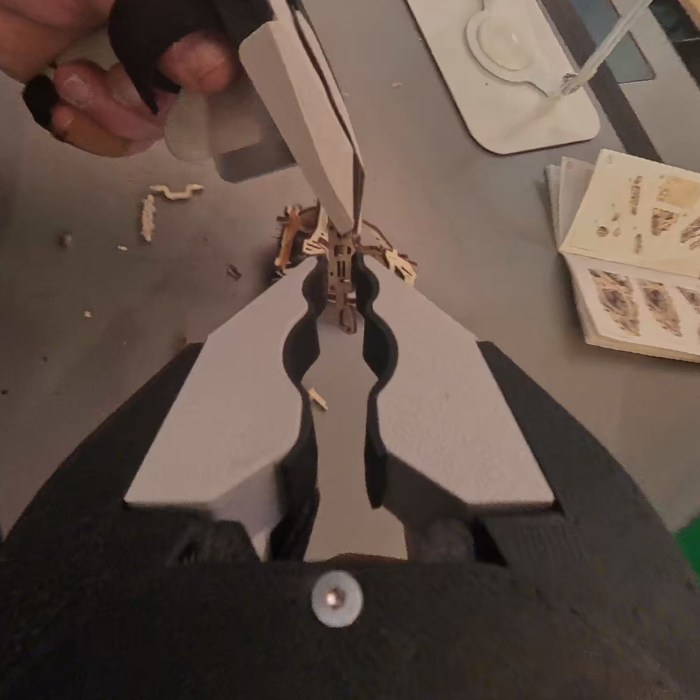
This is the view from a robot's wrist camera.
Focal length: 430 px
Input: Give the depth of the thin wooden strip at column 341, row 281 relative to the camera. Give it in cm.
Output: 15.1
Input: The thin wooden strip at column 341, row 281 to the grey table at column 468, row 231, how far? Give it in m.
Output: 0.234
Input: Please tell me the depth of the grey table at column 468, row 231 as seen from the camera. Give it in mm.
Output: 349
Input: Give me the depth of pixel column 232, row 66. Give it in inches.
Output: 5.0
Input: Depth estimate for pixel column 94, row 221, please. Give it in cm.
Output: 25.8
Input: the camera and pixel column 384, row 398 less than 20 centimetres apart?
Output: Yes
